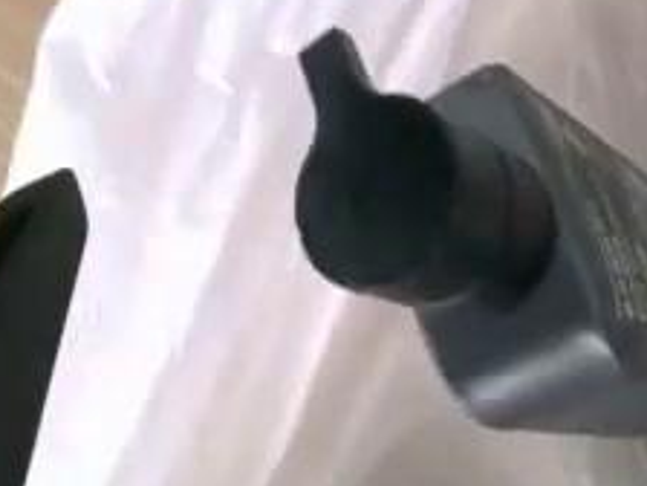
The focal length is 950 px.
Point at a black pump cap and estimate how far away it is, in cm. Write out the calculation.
Pixel: (426, 224)
Endpoints: (337, 282), (449, 124)
Apparent size = √((449 − 337)² + (282 − 124)²) = 194 px
True size ≈ 3.0 cm
Distance from the camera = focal length × true size ÷ apparent size = 950 × 3.0 ÷ 194 = 14.7 cm
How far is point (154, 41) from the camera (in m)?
0.193
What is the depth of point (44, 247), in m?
0.114
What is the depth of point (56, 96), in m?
0.194
